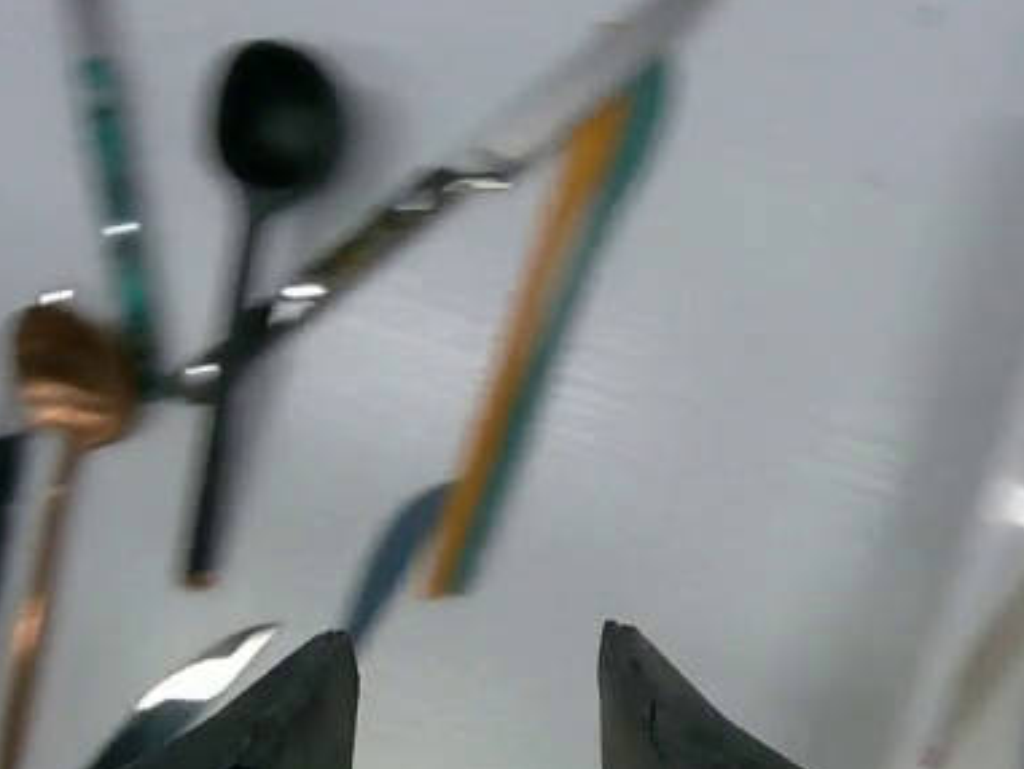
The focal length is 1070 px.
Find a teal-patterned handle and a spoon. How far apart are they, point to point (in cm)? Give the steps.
Teal-patterned handle: at (122, 211), depth ≈ 35.1 cm
Spoon: at (278, 127), depth ≈ 32.7 cm
Gap in the image plane ≈ 6.0 cm
Depth gap = 35.1 - 32.7 = 2.4 cm
Straight-line distance = √(gap in the image plane² + depth gap²) = √(6.0² + 2.4²) = 6.5 cm
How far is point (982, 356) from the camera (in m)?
0.310
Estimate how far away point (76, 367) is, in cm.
34.2
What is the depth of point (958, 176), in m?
0.309
